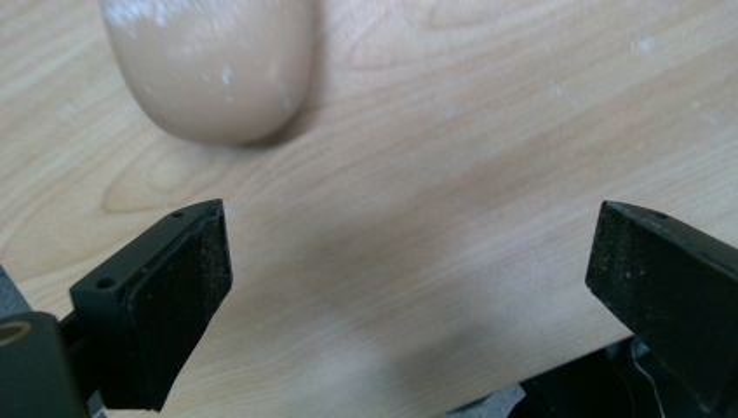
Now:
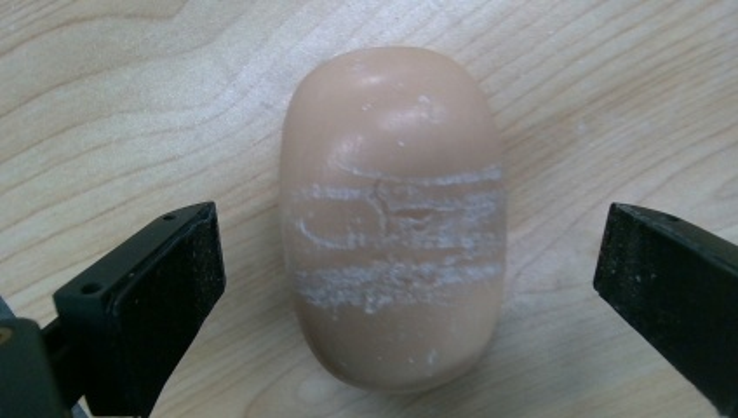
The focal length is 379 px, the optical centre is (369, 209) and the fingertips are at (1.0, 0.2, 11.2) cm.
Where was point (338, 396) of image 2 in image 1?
[191, 182]
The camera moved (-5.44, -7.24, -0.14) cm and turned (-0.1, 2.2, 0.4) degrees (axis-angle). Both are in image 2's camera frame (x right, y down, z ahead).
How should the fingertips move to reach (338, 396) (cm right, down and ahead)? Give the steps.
Match in image 1: (191, 182)
Lens distortion: small
Without the rotation = (191, 182) rotated by (0.1, -2.2, -0.4) degrees = (173, 182)
Shift in y = 182 - 396 = -214 px
Pixels from centre = 182 - 209 = -27 px
Depth = (focal length × move down - pixels from centre × move ahead) / shift = (379 × (-7.24) - (-27) × (-0.14)) / (-214) = (-2743.96 - 3.78) / (-214) = -2747.74 / (-214) = 12.8 cm
Right of the camera = (x - centre x) × depth / focal length = (338 - 369) × 12.8 / 379 = -1.0 cm
Down from the camera = (y - centre y) × depth / focal length = (396 - 209) × 12.8 / 379 = 6.3 cm
From the fingertips = (right, down, depth) - fingertips = (-1.0, 6.3, 12.8) - (1.0, 0.2, 11.2) = (-2.0, 6.1, 1.6) cm
Between the fingers? no
